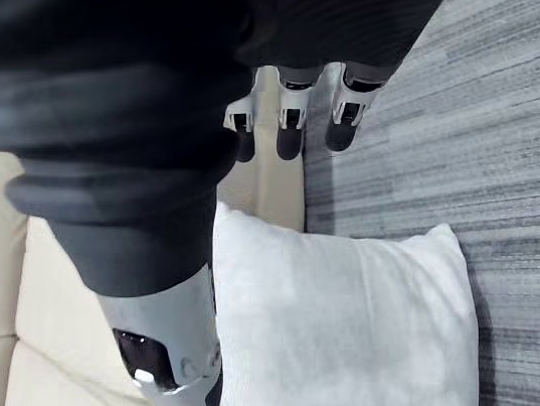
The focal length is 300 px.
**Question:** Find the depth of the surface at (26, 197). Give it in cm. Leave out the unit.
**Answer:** 5.5

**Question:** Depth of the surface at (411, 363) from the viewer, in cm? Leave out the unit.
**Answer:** 39.2

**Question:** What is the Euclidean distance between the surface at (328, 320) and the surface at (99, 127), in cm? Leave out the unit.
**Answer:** 35.2

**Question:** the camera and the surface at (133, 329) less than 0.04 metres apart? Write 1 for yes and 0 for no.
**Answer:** 0

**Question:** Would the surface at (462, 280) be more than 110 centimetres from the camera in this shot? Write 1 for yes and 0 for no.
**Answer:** 0

